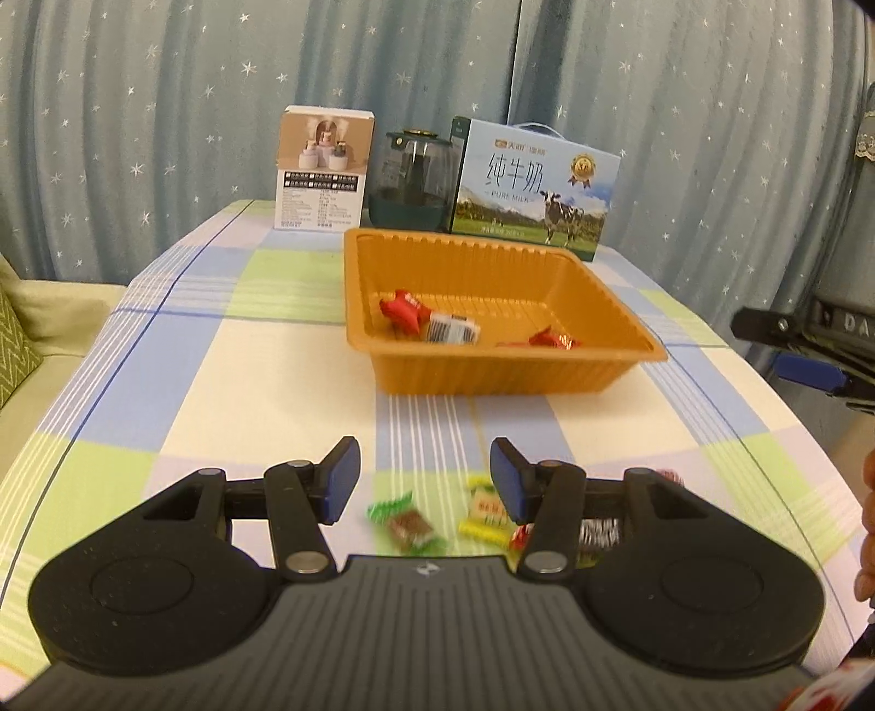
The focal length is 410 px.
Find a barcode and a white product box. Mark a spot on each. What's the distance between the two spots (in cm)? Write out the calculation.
Barcode: pixel (451, 328), depth ≈ 36.9 cm
White product box: pixel (323, 170), depth ≈ 54.8 cm
Gap across the image ≈ 29.9 cm
Depth gap = 54.8 - 36.9 = 17.9 cm
Total distance = √(gap across the image² + depth gap²) = √(29.9² + 17.9²) = 34.8 cm
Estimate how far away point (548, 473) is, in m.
0.10
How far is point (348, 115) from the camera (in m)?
0.51
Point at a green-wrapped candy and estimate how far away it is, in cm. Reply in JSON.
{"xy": [408, 524], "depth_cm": 20.9}
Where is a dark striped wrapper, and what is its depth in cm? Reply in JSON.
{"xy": [599, 532], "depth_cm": 21.0}
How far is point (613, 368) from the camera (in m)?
0.33
